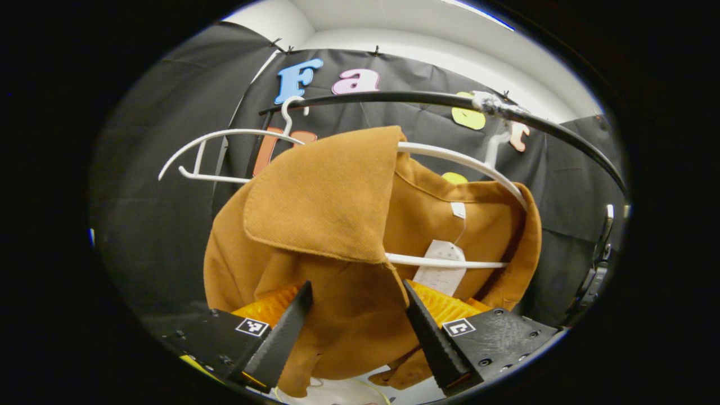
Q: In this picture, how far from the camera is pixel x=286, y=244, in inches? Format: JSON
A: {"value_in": 2.7}
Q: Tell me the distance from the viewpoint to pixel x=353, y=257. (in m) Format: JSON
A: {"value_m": 0.073}
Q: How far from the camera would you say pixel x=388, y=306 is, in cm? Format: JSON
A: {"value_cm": 11.3}
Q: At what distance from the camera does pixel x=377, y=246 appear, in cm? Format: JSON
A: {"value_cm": 7.6}
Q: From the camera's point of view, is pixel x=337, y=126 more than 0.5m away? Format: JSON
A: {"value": true}
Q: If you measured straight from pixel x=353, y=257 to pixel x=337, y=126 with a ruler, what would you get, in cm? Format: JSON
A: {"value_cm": 71.2}
